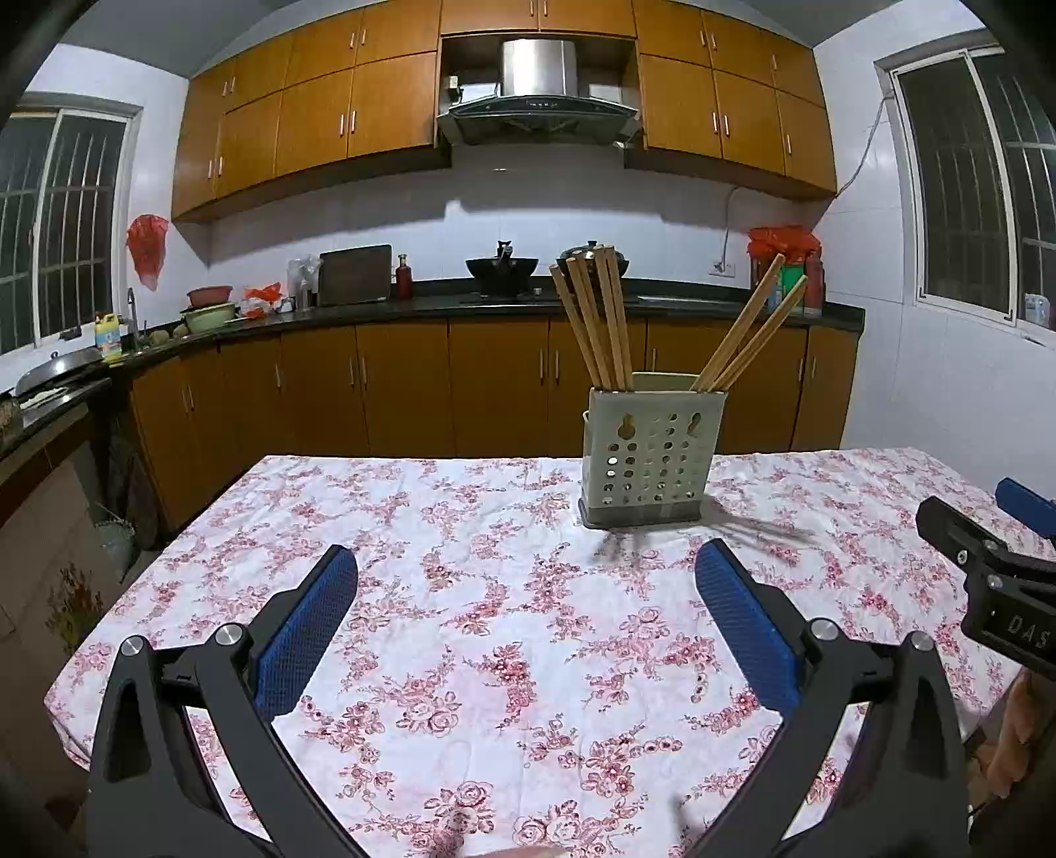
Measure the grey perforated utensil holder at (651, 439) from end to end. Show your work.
Physical size ≈ 15.6 cm
Endpoints: (648, 523), (657, 373)
Size in pixels = √((657 − 648)² + (523 − 373)²) = 150 px
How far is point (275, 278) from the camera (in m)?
1.921
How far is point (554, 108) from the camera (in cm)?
129.6
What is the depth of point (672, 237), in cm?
188.9
